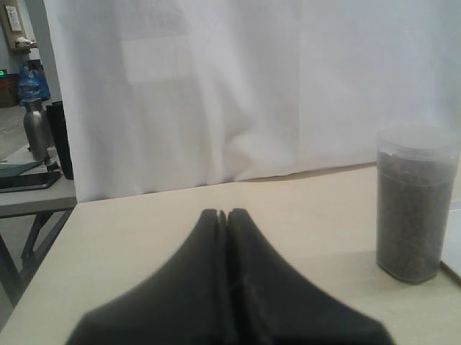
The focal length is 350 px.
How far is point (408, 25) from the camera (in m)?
0.670
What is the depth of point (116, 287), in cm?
48.3
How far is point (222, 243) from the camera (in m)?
0.095
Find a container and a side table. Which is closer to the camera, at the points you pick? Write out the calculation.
Container: pixel (414, 205), depth ~ 39.6 cm
Side table: pixel (33, 191), depth ~ 87.6 cm
Depths: 39.6 < 87.6
Closer to the camera: container
